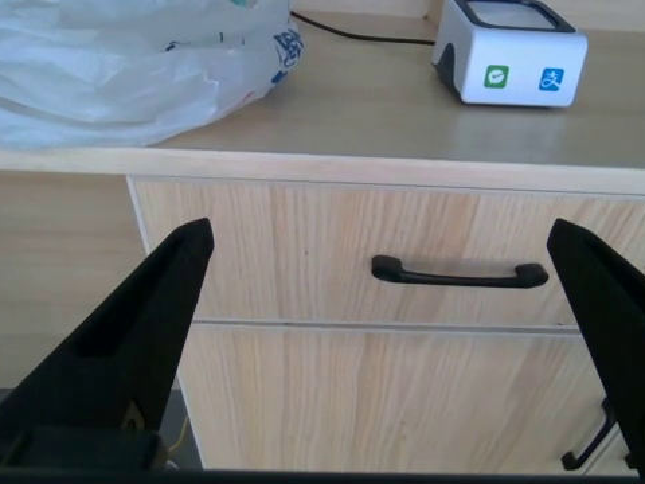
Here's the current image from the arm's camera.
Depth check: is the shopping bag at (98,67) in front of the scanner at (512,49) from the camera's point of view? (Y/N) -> Y
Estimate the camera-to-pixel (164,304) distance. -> 9.7 centimeters
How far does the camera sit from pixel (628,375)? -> 8.6 centimeters
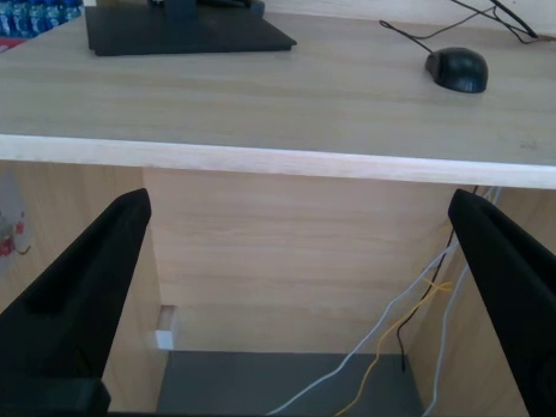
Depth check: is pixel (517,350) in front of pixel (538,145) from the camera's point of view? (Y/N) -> Y
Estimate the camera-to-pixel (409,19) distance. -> 62.0 centimeters
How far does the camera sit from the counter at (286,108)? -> 31.4 centimeters
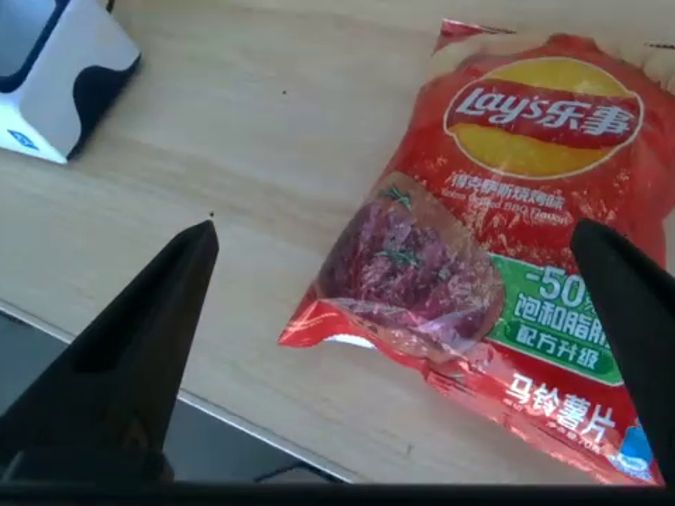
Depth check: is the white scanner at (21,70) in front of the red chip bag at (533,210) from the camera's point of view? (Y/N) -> N
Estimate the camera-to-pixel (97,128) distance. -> 36.8 centimeters
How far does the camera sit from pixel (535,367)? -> 17.3 centimeters
